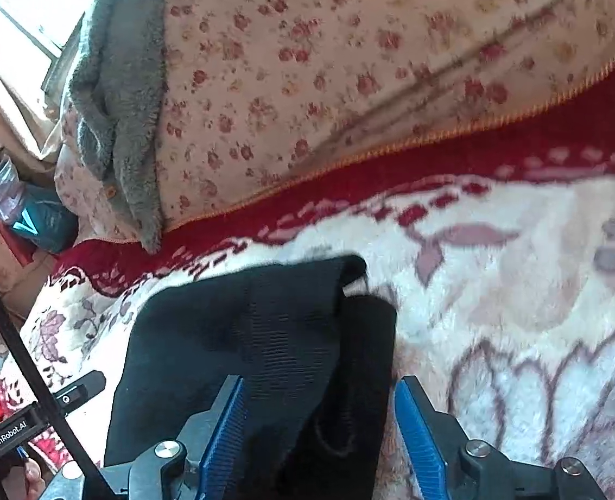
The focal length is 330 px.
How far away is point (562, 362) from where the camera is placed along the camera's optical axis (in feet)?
0.383

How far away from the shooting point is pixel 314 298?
0.145 m

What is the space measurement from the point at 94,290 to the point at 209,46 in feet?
1.804

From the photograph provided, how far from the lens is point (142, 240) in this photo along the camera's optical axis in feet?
1.989

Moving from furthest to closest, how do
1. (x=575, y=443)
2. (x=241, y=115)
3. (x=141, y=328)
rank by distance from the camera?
(x=241, y=115) → (x=141, y=328) → (x=575, y=443)

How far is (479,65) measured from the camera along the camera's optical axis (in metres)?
0.278

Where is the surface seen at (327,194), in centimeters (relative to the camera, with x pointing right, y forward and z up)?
(2.2, 37.7, 6.4)

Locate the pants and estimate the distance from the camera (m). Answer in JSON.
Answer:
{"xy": [259, 332], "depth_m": 0.154}

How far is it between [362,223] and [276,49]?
0.292 m

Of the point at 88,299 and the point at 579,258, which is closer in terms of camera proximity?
the point at 579,258

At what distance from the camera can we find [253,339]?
15.5 centimetres

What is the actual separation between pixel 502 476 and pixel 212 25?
0.574 m

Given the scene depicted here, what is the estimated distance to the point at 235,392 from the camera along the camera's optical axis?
0.326 feet

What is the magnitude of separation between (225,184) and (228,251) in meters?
0.142

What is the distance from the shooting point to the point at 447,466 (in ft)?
0.206

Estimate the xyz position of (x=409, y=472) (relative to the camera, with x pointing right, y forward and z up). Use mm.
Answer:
(47, 122, -99)

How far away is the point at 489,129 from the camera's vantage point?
302 mm

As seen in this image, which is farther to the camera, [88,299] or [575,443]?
[88,299]
